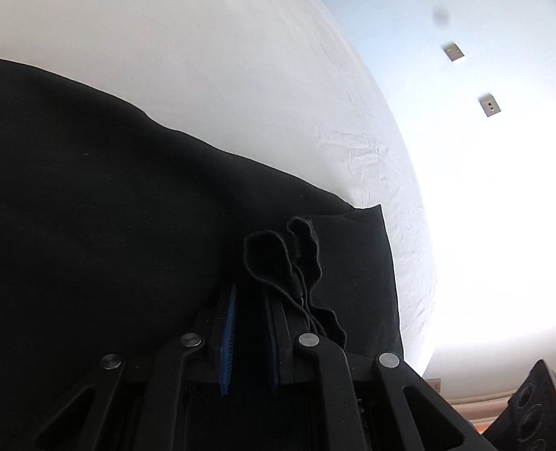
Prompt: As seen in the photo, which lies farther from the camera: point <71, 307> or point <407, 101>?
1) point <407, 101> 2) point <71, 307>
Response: 1)

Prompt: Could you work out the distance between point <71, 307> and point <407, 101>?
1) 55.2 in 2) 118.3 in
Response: 1)

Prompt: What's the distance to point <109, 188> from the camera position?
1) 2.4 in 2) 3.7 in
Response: 2)

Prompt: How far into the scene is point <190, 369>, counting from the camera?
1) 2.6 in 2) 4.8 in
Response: 1)

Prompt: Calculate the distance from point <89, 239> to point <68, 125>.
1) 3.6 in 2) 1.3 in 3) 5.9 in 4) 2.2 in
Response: 4)

